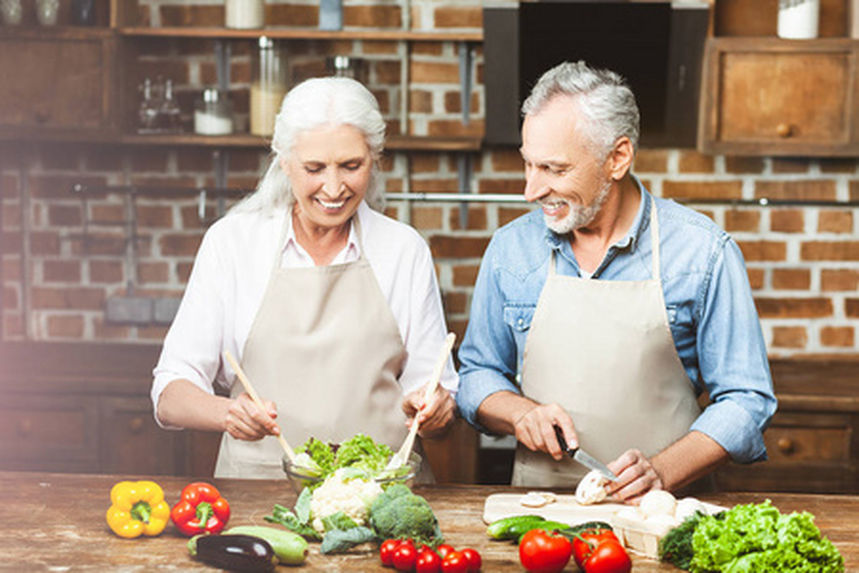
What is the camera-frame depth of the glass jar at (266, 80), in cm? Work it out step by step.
Edges: (273, 39), (265, 137)
Actual size parallel to the image plane ≈ 33.2 cm
Size in the image = √((273 − 265)² + (137 − 39)²) = 98 px
Focal length ≈ 1100 px
Depth = focal length × actual size / size in the image = 1100 × 33.2 / 98 = 372.7 cm
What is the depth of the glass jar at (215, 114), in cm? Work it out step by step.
Edges: (213, 88), (213, 135)
Actual size parallel to the image plane ≈ 16.5 cm
Size in the image = 135 − 88 = 47 px
Depth = focal length × actual size / size in the image = 1100 × 16.5 / 47 = 386.2 cm
